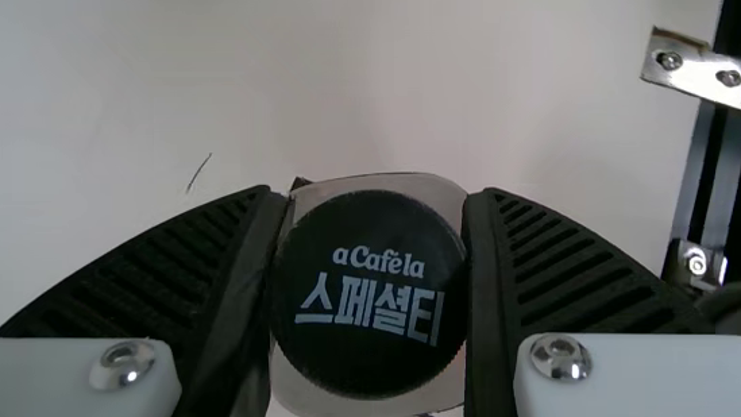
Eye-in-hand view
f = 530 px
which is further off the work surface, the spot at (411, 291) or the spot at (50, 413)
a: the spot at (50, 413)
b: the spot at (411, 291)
a
